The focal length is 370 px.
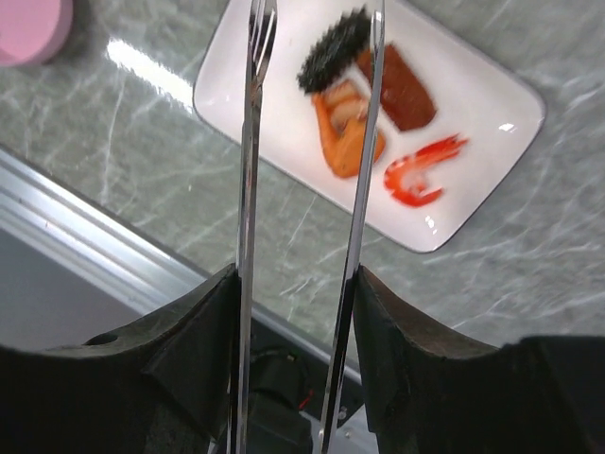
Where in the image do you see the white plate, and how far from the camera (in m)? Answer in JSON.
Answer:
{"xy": [284, 104], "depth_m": 0.314}

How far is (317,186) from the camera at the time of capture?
32.0 centimetres

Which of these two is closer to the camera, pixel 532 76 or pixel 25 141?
pixel 532 76

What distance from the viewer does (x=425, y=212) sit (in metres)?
0.322

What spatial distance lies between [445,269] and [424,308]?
4.8 centimetres

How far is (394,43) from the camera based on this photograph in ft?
0.926

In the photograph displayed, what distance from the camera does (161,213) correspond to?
0.383 m

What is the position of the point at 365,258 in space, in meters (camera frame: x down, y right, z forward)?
(0.033, 0.055, 0.367)

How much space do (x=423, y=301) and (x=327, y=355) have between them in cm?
12.3

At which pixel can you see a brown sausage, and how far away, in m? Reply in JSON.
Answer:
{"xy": [405, 93], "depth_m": 0.285}

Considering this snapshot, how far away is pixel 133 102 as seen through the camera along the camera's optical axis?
0.347 meters

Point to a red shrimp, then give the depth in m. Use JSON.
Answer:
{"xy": [421, 172], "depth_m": 0.309}

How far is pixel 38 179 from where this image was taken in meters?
0.391

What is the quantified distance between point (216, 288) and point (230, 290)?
0.42 inches

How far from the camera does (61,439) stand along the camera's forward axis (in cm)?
4.7

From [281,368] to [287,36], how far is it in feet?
1.027

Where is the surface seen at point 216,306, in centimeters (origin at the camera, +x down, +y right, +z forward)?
(2.3, -2.6, 10.6)

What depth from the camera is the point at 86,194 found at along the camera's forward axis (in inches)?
15.32

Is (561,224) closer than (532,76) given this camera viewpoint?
No

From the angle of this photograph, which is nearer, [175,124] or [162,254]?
[175,124]
